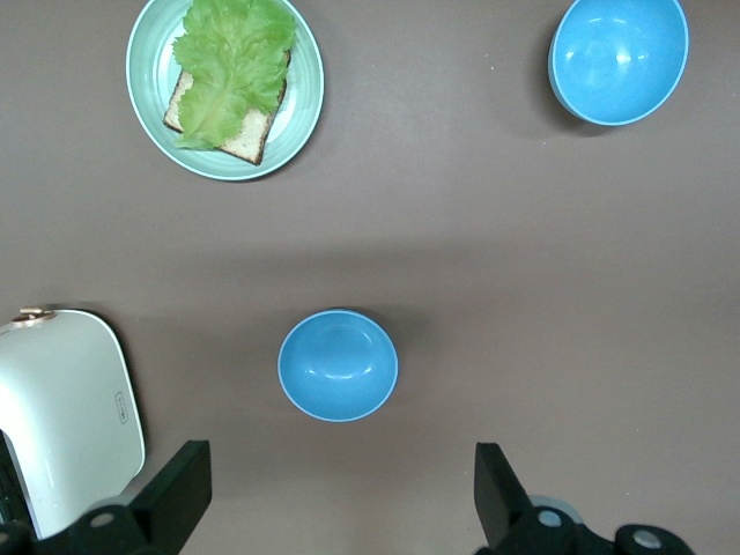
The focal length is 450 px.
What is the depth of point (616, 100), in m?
0.468
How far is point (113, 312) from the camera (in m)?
0.532
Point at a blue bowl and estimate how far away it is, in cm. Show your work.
Position in the image: (337, 365)
Endpoints: (278, 365), (398, 365)
Span in pixels = 398 - 278 = 120 px
True span ≈ 13.7 cm
Depth = focal length × true span / span in pixels = 450 × 13.7 / 120 = 51.4 cm
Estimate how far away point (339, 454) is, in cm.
58.8
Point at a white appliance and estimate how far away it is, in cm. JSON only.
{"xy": [64, 405], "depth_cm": 42.9}
